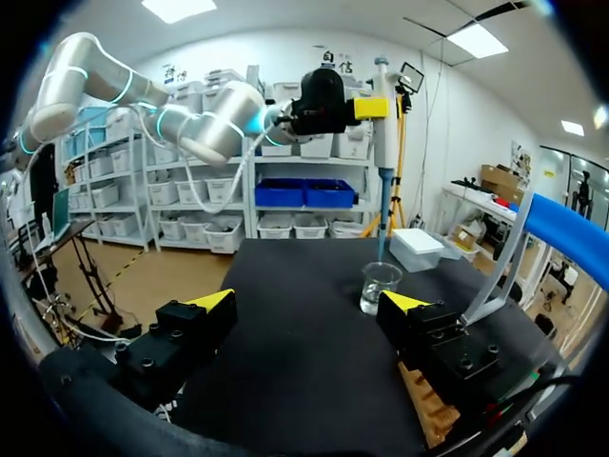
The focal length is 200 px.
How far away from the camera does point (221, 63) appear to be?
64.06 inches

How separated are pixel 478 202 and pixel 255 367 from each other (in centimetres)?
223.5

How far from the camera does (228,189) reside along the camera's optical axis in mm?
1671

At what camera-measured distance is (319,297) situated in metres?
0.375

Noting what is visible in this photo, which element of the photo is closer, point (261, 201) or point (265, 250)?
point (265, 250)

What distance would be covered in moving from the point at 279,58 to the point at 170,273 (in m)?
2.504

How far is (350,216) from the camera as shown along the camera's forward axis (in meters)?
2.271

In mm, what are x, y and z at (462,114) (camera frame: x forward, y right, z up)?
(1967, 2261, 1576)

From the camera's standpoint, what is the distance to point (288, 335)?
28.4 centimetres

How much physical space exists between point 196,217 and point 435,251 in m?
2.196

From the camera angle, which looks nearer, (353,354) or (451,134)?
(353,354)

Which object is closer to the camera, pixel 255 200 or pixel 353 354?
pixel 353 354

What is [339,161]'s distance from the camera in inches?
62.46

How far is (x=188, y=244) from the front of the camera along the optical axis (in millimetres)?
1805

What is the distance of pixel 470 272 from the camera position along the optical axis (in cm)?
41.4

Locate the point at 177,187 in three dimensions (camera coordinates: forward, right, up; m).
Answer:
(1.599, -1.250, 0.335)

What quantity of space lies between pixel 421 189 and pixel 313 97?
251.8cm
